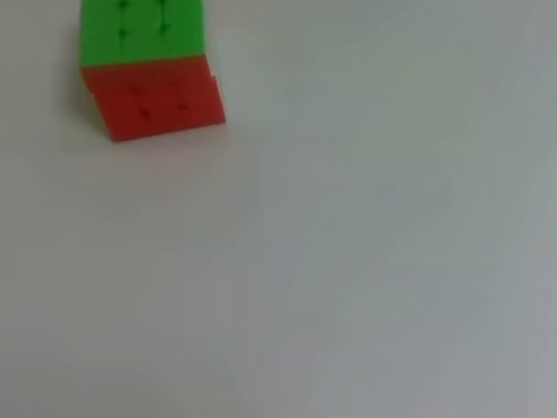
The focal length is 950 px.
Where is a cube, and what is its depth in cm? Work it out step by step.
Pixel: (149, 78)
Opposite edges: (79, 64), (204, 42)
Size in the image = √((204 - 79)² + (64 - 42)²) = 127 px
Real size ≈ 5.3 cm
Distance from the camera = focal length · real size / size in the image = 950 · 5.3 / 127 = 39.6 cm
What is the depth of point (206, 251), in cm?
41.6
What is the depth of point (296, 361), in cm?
38.7
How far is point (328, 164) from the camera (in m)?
0.442
